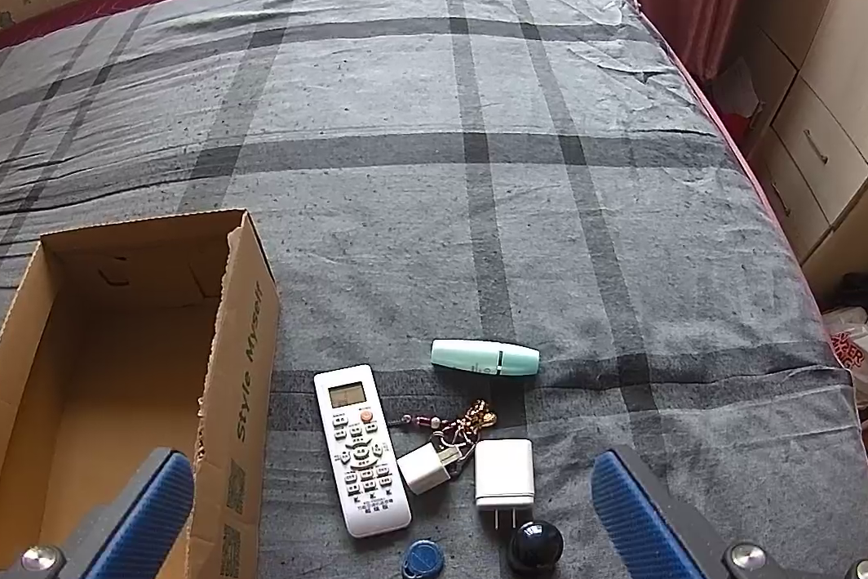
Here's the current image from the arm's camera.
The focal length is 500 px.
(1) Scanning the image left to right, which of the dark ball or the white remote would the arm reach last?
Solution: the dark ball
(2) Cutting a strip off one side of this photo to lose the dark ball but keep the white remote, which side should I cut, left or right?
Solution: right
